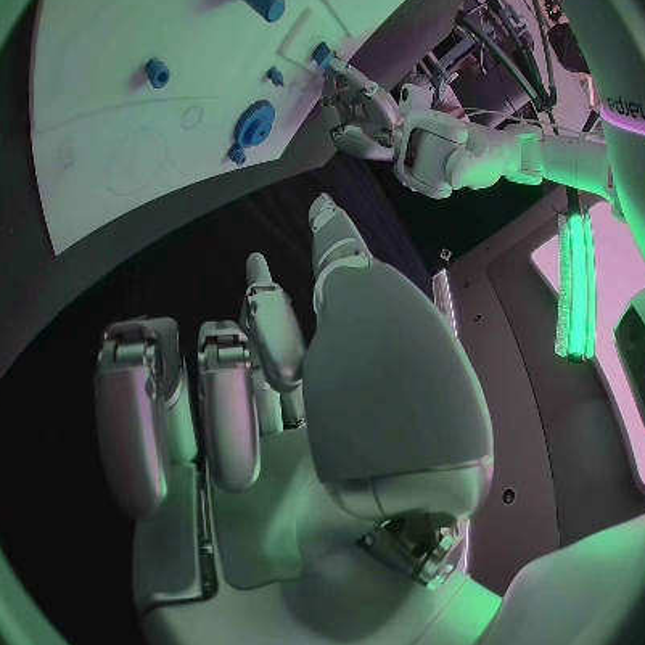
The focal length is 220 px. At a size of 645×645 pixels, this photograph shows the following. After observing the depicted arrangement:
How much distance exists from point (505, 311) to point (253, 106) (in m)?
2.520

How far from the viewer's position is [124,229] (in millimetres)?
181

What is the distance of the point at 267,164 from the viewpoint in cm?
39.6

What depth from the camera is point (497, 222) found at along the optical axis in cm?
225.5

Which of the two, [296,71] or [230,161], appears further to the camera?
[230,161]

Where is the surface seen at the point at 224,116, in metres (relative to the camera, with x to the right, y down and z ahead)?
(-0.108, -0.180, 0.180)

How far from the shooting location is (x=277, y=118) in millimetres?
264

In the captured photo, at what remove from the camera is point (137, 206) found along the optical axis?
6.96 inches

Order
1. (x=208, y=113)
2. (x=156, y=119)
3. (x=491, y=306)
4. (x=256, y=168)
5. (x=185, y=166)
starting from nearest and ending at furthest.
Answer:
1. (x=156, y=119)
2. (x=208, y=113)
3. (x=185, y=166)
4. (x=256, y=168)
5. (x=491, y=306)

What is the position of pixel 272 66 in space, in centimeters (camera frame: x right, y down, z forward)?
(-5.4, -22.2, 16.6)

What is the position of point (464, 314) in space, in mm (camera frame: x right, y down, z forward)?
(1605, -46, 2170)

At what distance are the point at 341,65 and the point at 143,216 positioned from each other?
0.300 meters

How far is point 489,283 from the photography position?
6.801 feet

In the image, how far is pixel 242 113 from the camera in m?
0.198

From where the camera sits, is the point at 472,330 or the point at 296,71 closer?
the point at 296,71

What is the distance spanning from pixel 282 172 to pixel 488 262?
2778 mm

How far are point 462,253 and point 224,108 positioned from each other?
323.8cm

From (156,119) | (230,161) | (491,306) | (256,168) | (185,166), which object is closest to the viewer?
(156,119)

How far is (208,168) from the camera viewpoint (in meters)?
0.231

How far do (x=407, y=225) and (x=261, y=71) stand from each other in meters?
2.813

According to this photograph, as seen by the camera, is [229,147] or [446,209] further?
[446,209]

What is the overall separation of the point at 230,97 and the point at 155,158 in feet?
0.304

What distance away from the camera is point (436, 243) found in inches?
103.92
